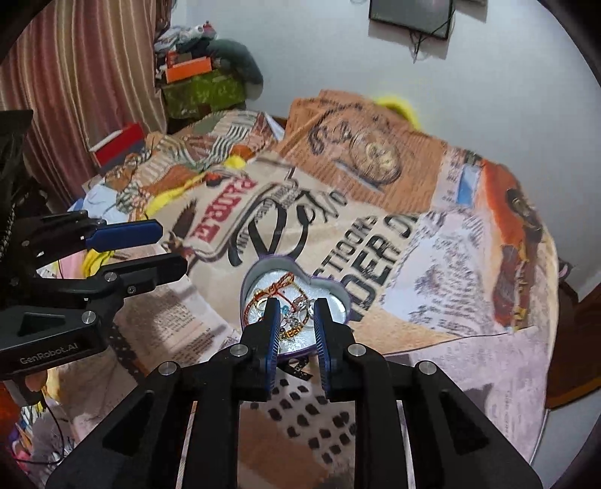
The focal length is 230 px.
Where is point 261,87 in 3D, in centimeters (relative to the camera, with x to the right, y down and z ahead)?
(-21.7, -113.3, 133.3)

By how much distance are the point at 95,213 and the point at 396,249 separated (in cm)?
80.1

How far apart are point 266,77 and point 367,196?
4.540 feet

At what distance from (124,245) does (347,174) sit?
1.318ft

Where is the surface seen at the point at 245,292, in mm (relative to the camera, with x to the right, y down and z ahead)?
(-43, 41, 209)

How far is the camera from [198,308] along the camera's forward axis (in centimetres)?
21.8

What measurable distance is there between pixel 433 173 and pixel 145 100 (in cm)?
173.8

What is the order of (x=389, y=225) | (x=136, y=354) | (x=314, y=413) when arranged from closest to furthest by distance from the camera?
1. (x=314, y=413)
2. (x=136, y=354)
3. (x=389, y=225)

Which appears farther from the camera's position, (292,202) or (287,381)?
(292,202)

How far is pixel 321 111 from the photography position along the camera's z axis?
0.454 m

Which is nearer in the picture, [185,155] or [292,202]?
[292,202]

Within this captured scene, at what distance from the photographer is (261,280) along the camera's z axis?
22.1cm

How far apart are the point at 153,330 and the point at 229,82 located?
1.591m

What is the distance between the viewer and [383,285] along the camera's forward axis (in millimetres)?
235

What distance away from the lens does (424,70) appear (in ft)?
2.501

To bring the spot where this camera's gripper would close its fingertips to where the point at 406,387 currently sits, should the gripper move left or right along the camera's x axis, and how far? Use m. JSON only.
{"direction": "right", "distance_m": 0.037}

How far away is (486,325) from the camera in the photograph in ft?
0.593

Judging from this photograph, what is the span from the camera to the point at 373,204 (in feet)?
1.383

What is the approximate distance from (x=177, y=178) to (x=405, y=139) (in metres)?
0.664

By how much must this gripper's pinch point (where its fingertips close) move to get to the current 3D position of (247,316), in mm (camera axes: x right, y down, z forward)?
(-41, 23, 67)

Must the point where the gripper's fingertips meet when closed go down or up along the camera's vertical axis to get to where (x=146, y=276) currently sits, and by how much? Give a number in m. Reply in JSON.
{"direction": "up", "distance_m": 0.022}

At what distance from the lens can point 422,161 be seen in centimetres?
48.7

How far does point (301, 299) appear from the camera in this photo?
0.684 feet

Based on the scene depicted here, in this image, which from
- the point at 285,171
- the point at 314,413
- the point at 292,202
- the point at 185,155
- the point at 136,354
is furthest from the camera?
the point at 185,155

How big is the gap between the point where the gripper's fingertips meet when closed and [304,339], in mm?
69

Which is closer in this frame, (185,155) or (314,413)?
(314,413)

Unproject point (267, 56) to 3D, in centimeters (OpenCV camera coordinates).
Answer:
(-16.8, -125.4, 112.9)
